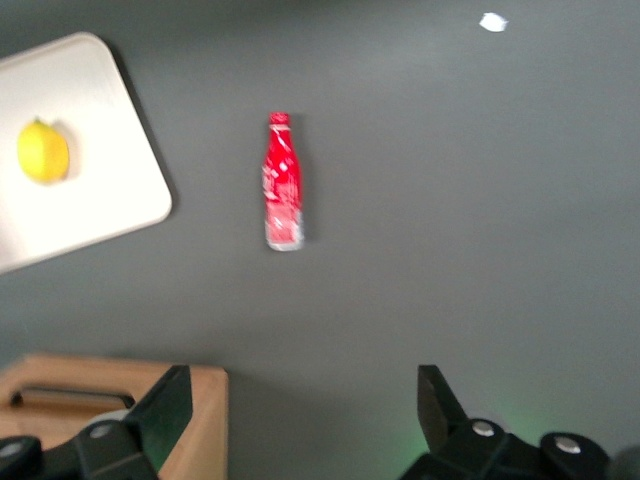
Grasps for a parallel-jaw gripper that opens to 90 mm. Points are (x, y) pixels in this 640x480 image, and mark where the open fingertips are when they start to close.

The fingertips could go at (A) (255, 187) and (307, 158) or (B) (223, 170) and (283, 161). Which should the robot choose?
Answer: A

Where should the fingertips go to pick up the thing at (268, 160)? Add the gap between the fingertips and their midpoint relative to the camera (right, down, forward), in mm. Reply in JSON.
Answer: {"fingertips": [[258, 183], [307, 182]], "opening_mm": 72, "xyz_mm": [-60, -84, 559]}

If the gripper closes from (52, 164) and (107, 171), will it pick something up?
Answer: No

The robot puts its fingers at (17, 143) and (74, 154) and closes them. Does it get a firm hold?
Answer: Yes

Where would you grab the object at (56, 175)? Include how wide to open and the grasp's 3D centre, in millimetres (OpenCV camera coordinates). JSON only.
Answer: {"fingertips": [[44, 183], [45, 118]], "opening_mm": 90, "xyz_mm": [-386, -123, 527]}

